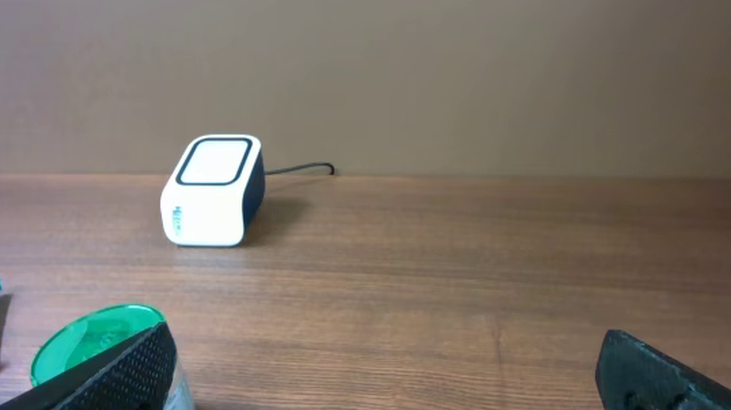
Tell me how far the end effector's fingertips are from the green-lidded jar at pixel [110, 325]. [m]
Roughly 0.225 m.

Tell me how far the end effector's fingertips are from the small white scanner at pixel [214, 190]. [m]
Roughly 0.413 m.

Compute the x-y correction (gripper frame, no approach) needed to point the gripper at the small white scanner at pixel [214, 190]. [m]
Left by 0.184 m, down by 0.124 m.

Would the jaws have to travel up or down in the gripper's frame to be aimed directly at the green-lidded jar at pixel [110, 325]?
Down.

